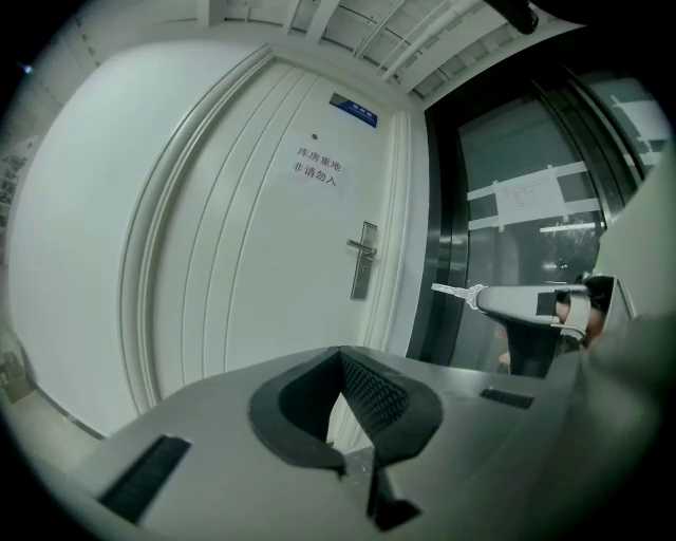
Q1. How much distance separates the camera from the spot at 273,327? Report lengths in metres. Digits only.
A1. 0.516

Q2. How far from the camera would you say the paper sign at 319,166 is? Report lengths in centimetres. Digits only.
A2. 57.8

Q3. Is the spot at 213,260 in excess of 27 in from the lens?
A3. No

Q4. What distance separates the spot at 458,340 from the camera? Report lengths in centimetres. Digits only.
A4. 64.2

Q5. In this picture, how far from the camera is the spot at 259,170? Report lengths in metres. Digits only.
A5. 0.488

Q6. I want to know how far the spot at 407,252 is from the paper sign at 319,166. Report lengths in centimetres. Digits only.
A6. 54.0

